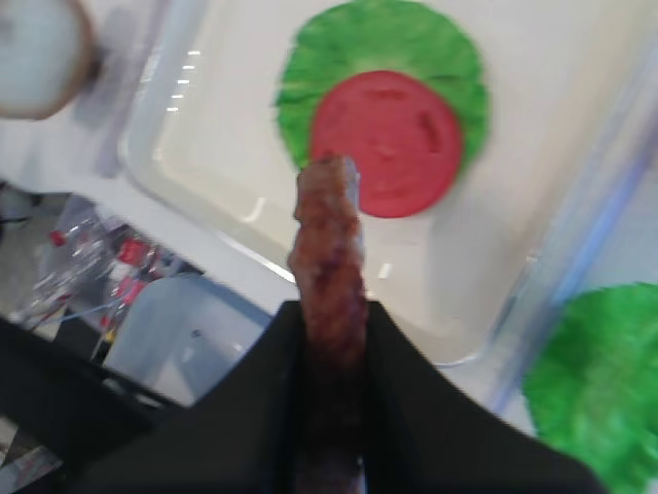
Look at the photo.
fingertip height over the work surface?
The drop is 18.5cm.
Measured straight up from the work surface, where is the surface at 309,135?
Its height is 2.4cm.
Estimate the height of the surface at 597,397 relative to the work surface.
Its height is 3.1cm.
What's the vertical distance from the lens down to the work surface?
It's 30.0cm up.
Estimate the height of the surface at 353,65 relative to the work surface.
Its height is 1.6cm.
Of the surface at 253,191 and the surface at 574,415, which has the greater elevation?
The surface at 574,415 is higher.
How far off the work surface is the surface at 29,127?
Its height is 0.0cm.
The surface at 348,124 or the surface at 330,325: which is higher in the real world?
The surface at 330,325 is higher.
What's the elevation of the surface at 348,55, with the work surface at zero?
Its height is 1.6cm.
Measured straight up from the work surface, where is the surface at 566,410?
It's 2.3cm up.
